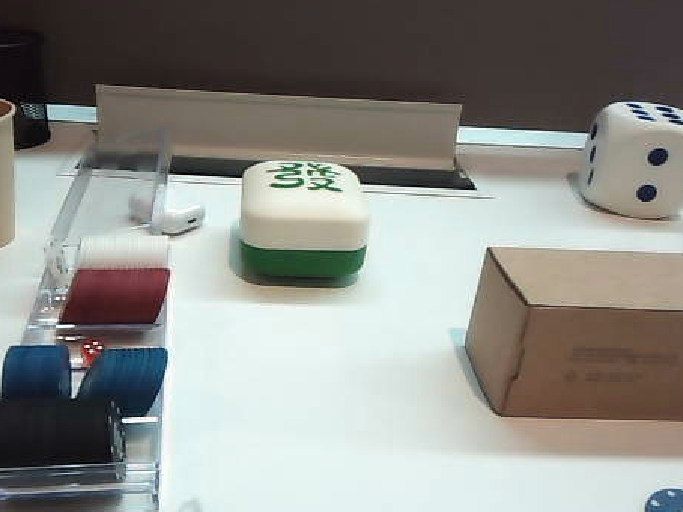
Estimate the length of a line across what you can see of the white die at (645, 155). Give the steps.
True size ~ 9.9 cm
Opposite edges: (634, 215), (656, 105)
Size in the image = sqrt((656 - 634)**2 + (215 - 105)**2) = 112 px
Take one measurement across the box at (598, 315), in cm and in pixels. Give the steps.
True size ~ 8.9 cm
Opposite edges: (596, 417), (600, 252)
Size in the image = sqrt((600 - 596)**2 + (417 - 252)**2) = 165 px
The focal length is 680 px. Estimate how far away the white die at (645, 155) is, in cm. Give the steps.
Depth = focal length * true size / size in the image = 680 * 9.9 / 112 = 60.1 cm
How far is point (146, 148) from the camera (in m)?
0.667
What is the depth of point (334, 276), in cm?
45.8
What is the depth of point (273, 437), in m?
0.335
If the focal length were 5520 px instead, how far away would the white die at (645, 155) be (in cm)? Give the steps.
Depth = focal length * true size / size in the image = 5520 * 9.9 / 112 = 487.9 cm
